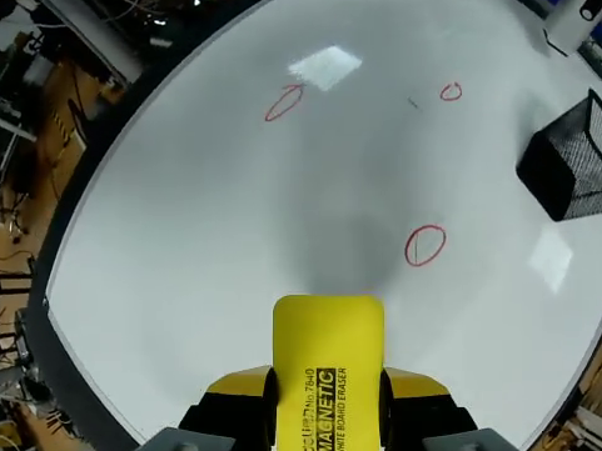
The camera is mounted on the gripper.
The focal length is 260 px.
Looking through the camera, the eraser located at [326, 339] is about 3.5 inches away.
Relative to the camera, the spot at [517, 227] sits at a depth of 6.8 inches.
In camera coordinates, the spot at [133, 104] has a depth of 9.7 inches.
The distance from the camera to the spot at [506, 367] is 6.0 inches.
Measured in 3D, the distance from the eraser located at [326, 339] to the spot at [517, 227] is 7.9 inches.
